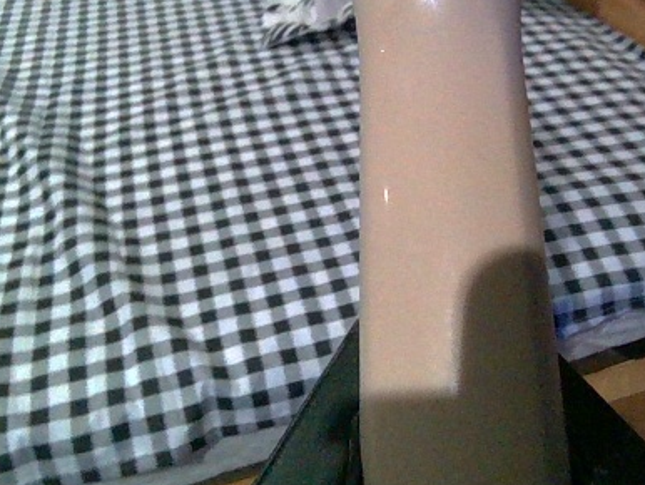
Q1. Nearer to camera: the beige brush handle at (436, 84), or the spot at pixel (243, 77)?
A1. the beige brush handle at (436, 84)

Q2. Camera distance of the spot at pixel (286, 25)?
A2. 67.6 centimetres

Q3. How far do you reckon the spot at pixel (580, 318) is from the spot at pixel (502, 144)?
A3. 37.7 centimetres

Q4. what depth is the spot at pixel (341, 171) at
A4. 51.5 centimetres

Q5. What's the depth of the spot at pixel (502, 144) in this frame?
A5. 8.0 centimetres

